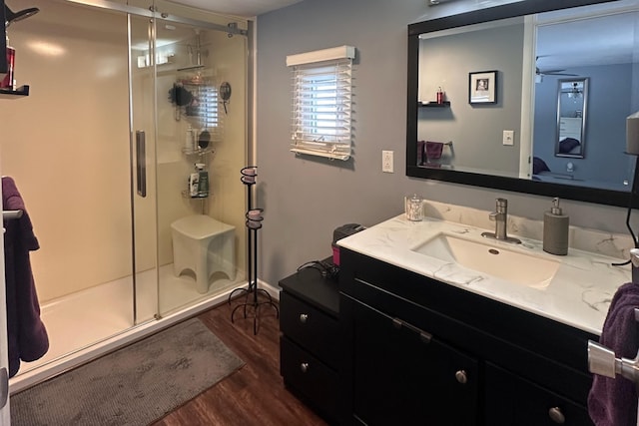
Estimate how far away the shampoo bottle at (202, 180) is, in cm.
315.6
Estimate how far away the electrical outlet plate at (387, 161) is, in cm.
212.9
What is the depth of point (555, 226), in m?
1.48
